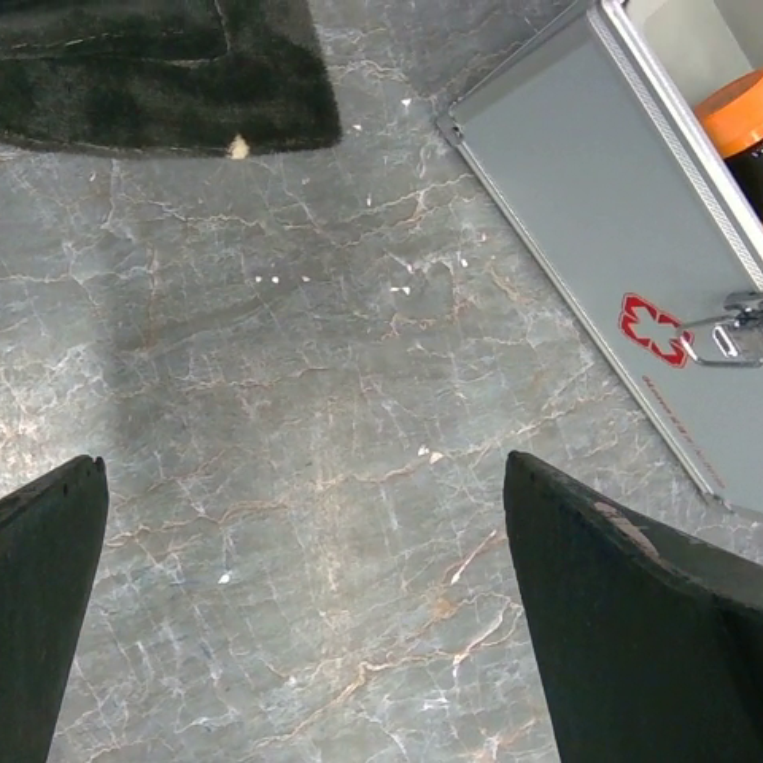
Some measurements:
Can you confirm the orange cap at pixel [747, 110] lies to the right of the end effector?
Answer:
Yep.
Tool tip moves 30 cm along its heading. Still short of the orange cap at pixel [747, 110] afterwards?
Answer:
Nope.
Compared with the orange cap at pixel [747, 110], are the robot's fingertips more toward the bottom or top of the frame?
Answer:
Bottom.
